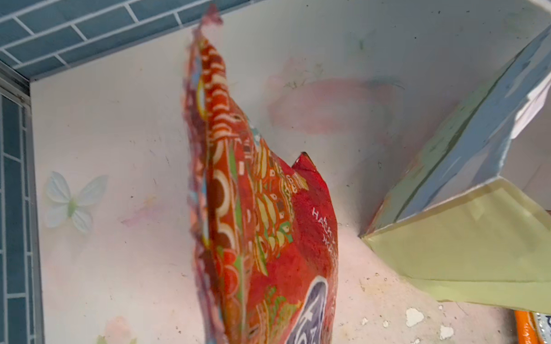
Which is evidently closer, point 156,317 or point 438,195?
point 438,195

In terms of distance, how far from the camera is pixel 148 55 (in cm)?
48.2

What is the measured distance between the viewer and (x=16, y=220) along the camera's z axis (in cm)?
44.3

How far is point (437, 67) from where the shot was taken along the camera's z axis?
1.462 ft

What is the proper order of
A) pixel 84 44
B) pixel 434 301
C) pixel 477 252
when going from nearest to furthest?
pixel 477 252
pixel 434 301
pixel 84 44

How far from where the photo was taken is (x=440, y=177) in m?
0.221

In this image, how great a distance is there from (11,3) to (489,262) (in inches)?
23.41

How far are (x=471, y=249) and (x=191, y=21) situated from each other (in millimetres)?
498

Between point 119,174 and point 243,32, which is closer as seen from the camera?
point 119,174

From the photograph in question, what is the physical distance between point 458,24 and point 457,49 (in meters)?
0.035

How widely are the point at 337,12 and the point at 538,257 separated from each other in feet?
1.352

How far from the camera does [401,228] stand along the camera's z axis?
0.839 feet

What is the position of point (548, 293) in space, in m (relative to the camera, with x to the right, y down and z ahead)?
(0.139, 0.059, 0.174)

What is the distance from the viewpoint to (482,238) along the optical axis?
0.172 m

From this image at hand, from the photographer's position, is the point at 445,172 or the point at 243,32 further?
the point at 243,32

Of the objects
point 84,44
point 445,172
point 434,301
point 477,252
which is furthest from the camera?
point 84,44

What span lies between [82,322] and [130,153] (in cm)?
23.4

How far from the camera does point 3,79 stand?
0.463 meters

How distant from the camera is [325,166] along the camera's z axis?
41.7 cm

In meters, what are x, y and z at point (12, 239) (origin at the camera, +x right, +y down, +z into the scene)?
(-0.416, 0.099, 0.427)

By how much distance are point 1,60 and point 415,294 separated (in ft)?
2.292

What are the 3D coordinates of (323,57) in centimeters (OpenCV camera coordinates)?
(6.4, -15.0, 45.9)

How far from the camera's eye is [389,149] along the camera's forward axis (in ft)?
1.378
